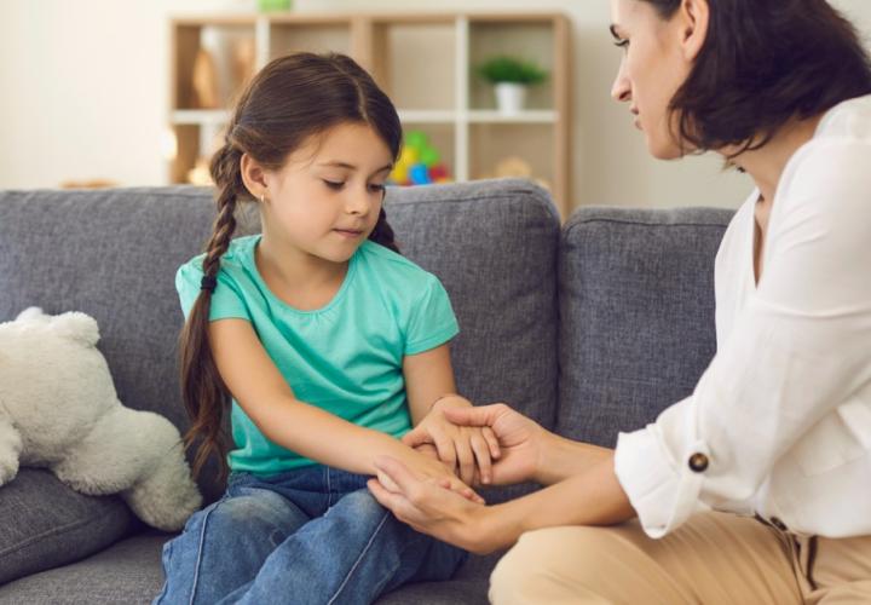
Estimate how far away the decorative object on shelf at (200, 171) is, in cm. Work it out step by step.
Edge pixels: (202, 157), (202, 186)
True size: about 11.8 cm
Size in the image = 186 - 157 = 29 px
Focal length: about 1220 px
Depth = focal length * true size / size in the image = 1220 * 11.8 / 29 = 496.4 cm
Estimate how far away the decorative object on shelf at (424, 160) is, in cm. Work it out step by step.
Edge pixels: (391, 175), (449, 175)
True size: about 22.9 cm
Size in the image = 449 - 391 = 58 px
Depth = focal length * true size / size in the image = 1220 * 22.9 / 58 = 481.7 cm
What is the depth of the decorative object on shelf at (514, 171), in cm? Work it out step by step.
Edge pixels: (479, 177), (550, 189)
True size: about 28.7 cm
Size in the image = sqrt((550 - 479)^2 + (189 - 177)^2) = 72 px
Depth = focal length * true size / size in the image = 1220 * 28.7 / 72 = 486.3 cm
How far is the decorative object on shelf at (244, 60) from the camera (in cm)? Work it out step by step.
Edge pixels: (240, 38), (240, 89)
True size: about 20.8 cm
Size in the image = 89 - 38 = 51 px
Depth = focal length * true size / size in the image = 1220 * 20.8 / 51 = 497.6 cm
